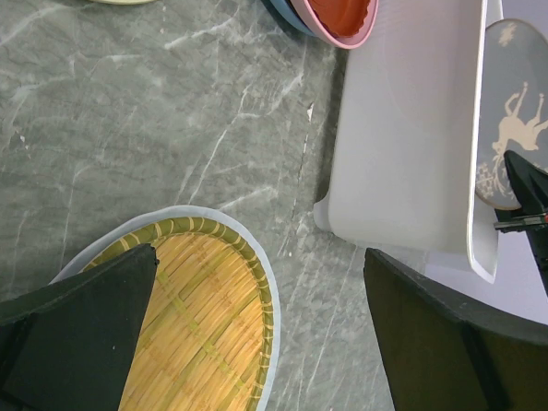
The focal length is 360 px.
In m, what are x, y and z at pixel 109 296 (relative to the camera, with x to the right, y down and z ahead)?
(-0.049, 0.027, 0.107)

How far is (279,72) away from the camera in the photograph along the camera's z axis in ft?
1.19

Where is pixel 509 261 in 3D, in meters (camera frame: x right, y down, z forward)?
(0.534, 0.126, 0.808)

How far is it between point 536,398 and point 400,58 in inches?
15.26

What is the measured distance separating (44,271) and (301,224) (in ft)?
0.85

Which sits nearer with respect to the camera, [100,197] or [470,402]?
[470,402]

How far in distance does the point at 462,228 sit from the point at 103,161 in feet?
0.92

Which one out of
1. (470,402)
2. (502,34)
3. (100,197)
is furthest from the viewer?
(502,34)

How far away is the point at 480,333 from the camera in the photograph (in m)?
0.07

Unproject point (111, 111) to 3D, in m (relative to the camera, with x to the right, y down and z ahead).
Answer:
(-0.100, -0.058, 0.222)

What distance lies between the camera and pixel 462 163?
0.31 m

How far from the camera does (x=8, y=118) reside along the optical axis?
0.18 m

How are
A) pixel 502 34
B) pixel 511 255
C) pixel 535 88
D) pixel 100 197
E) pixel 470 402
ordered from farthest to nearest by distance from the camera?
1. pixel 511 255
2. pixel 535 88
3. pixel 502 34
4. pixel 100 197
5. pixel 470 402

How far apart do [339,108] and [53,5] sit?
34.1cm

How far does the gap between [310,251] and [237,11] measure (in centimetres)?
25.6

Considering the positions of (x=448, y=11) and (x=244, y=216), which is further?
(x=448, y=11)

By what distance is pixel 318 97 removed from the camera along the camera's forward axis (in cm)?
42.6

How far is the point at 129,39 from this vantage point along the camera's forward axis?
0.757ft

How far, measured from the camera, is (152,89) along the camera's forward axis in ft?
0.81

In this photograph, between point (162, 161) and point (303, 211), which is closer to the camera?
point (162, 161)

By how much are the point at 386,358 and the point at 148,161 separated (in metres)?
0.19

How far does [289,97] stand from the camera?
376mm

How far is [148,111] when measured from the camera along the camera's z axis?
0.797 ft
